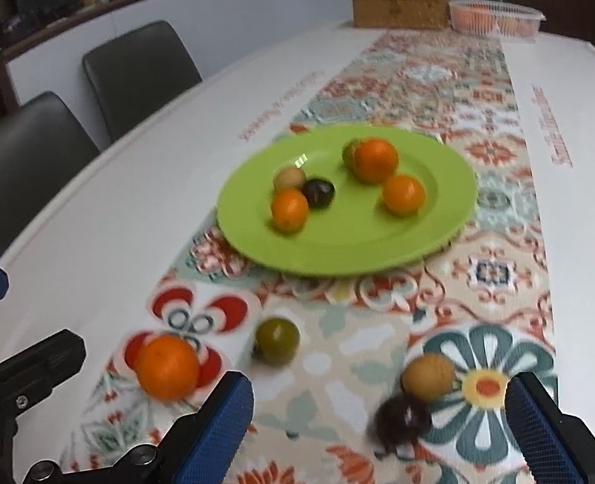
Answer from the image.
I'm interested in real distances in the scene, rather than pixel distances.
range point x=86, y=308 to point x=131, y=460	27 centimeters.
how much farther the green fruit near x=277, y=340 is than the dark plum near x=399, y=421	5 centimeters.
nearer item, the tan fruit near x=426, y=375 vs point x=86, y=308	The tan fruit near x=426, y=375.
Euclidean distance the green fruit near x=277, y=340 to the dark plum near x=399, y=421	8 centimeters.
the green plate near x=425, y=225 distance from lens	27 centimeters.
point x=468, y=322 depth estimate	22 centimeters.
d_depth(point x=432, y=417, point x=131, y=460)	11 centimeters.
